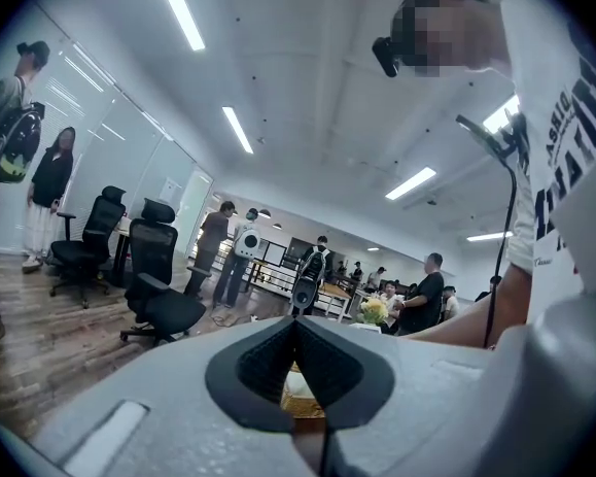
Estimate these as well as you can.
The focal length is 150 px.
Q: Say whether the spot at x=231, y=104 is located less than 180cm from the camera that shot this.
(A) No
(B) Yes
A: A
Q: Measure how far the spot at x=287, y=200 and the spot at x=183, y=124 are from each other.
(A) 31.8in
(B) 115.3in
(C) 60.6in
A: B
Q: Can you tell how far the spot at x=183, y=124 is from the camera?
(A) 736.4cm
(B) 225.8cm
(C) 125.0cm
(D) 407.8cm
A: B
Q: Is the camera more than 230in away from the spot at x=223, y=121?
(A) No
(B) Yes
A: A
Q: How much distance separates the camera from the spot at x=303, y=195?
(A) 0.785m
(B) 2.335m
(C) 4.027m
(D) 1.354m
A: C
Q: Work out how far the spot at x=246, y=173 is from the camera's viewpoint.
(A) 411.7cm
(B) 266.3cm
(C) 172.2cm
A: A
